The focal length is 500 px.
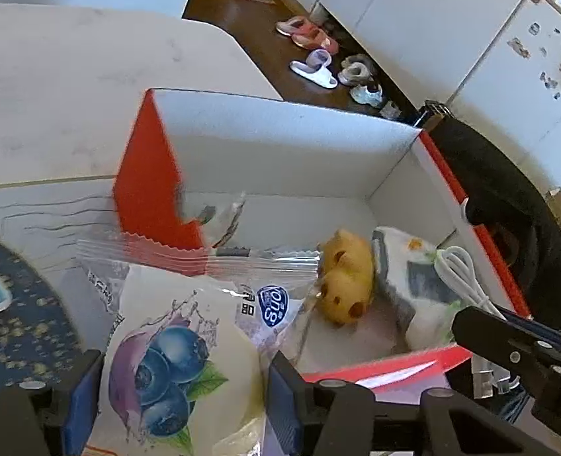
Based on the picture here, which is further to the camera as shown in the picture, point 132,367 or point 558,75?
point 558,75

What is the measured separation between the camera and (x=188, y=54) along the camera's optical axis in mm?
577

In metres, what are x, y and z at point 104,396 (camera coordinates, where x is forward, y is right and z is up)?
(0.124, -0.047, -0.047)

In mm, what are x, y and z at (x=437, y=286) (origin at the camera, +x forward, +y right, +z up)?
(406, 135, -48)

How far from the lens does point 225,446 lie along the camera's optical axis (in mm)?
129

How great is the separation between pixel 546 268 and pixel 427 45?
67.11 inches

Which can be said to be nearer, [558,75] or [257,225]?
[257,225]

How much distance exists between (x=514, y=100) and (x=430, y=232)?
164.3 centimetres

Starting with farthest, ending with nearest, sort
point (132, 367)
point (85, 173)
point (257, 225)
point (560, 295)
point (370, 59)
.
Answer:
point (370, 59) → point (560, 295) → point (257, 225) → point (85, 173) → point (132, 367)

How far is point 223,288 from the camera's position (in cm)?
14.9

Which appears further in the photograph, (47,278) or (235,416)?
(47,278)

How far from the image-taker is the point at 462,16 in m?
1.92

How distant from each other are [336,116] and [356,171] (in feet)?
0.29

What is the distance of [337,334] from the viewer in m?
0.41

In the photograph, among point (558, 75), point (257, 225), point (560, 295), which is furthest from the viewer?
point (558, 75)

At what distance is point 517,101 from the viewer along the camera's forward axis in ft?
5.88

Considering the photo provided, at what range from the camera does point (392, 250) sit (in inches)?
16.54

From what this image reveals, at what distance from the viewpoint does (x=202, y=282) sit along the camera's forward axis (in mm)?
149

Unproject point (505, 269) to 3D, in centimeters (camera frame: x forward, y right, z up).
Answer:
(39.7, 19.7, -3.3)

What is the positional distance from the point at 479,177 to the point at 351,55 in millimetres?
2030

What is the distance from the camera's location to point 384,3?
224.0 centimetres

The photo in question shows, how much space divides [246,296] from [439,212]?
1.151 ft

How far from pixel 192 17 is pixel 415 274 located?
7.186ft
